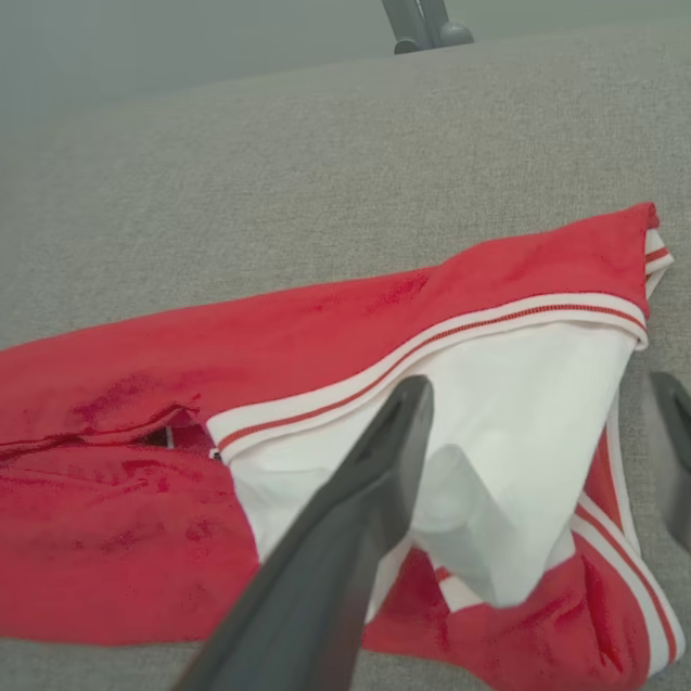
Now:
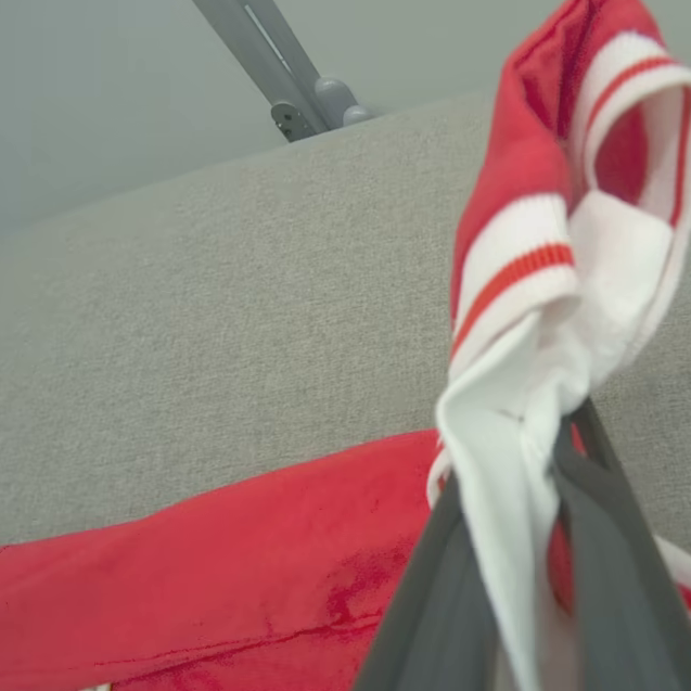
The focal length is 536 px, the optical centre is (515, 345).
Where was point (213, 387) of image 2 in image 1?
[370, 216]
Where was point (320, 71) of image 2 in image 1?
[450, 15]
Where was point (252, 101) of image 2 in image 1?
[378, 29]
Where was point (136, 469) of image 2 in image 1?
[285, 275]
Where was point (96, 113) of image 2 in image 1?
[228, 21]
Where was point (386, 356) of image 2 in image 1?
[553, 206]
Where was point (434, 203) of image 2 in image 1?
[603, 91]
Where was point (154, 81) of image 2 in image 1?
out of view
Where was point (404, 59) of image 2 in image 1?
[533, 15]
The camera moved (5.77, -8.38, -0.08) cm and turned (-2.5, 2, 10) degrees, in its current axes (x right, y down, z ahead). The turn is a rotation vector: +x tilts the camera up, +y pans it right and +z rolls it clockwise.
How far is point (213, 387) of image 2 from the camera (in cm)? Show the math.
Match in image 1: (370, 216)
Lens distortion: small
With the camera's turn undone = (370, 216) rotated by (2.5, -2, -10) degrees = (325, 219)
Disparity in y = 219 - 387 = -168 px
Pixels from centre = 219 - 345 = -126 px
Depth = (focal length · move down - pixels from centre · move ahead) / disparity = (536 · (-8.38) - (-126) · (-0.08)) / (-168) = (-4491.68 - 10.08) / (-168) = -4501.76 / (-168) = 26.8 cm
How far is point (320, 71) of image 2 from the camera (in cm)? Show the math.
Match in image 1: (450, 15)
Lens distortion: small
With the camera's turn undone = (450, 15) rotated by (2.5, -2, -10) degrees = (368, -2)
Disparity in y = -2 - 71 = -73 px
Pixels from centre = -2 - 345 = -347 px
Depth = (focal length · move down - pixels from centre · move ahead) / disparity = (536 · (-8.38) - (-347) · (-0.08)) / (-73) = (-4491.68 - 27.76) / (-73) = -4519.44 / (-73) = 61.9 cm
